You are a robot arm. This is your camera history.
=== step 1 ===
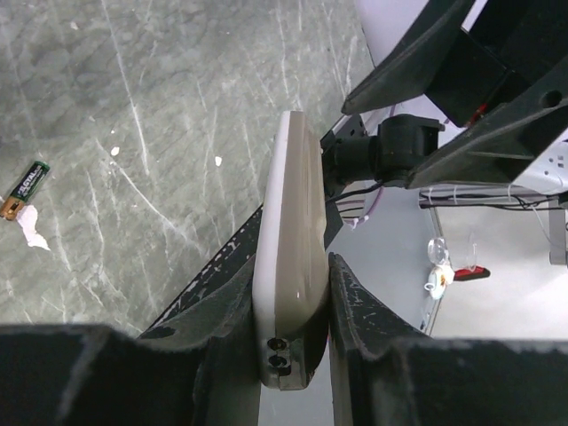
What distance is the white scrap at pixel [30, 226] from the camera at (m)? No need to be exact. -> Close to 0.27 meters.
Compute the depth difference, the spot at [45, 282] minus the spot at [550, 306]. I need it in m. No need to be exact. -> Close to -0.71 meters.
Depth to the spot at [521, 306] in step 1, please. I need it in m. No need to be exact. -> Estimated at 1.04 meters.
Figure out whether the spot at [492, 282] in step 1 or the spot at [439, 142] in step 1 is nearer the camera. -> That would be the spot at [439, 142] in step 1.
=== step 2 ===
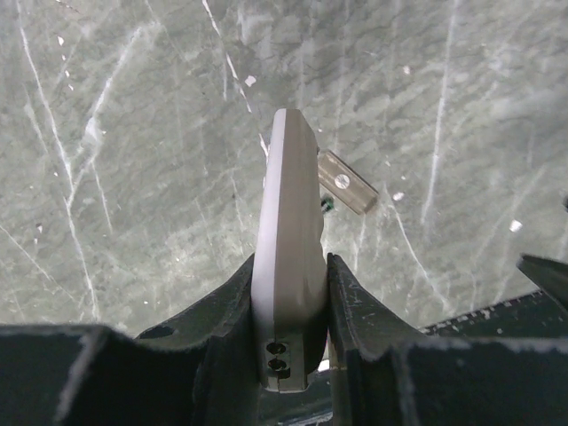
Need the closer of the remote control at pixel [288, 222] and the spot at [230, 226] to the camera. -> The remote control at pixel [288, 222] is in front.
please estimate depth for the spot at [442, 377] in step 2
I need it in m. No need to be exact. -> Close to 0.03 meters.
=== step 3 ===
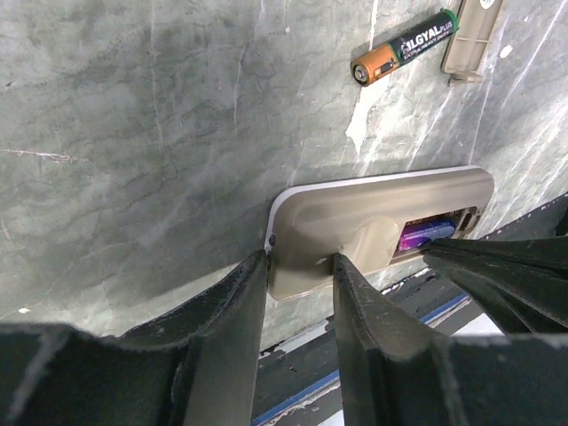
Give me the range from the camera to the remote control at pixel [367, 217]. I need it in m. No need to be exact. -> 0.15 meters, roughly.
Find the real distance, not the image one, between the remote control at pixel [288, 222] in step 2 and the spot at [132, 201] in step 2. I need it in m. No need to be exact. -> Straight line: 0.23 meters.
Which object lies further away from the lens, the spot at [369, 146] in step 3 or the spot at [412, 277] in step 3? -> It's the spot at [412, 277] in step 3.
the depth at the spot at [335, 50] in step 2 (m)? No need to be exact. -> Estimated at 0.26 meters.
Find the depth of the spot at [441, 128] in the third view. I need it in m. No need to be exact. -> Maybe 0.18 meters.
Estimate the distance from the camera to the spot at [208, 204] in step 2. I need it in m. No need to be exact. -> 0.31 meters, roughly.
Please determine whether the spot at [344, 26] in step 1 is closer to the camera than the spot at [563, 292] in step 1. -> yep
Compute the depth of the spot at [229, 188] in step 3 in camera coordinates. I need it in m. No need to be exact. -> Maybe 0.13 meters.
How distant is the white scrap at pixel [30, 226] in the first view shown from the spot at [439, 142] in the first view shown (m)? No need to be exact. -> Roughly 0.44 meters in a straight line.
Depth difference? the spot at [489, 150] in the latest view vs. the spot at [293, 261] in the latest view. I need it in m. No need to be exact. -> That's about 0.07 meters.
